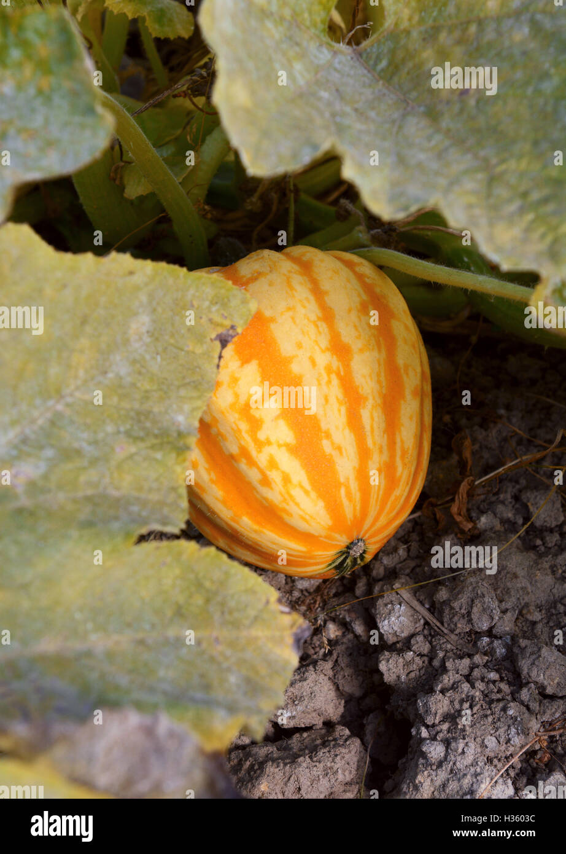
the striped squash at pixel <323, 435> real-world length ... 14.0 centimetres.
width of the striped squash at pixel <323, 435> in scene ... 9.6 centimetres.
depth at the striped squash at pixel <323, 435> ... 50.1 centimetres.
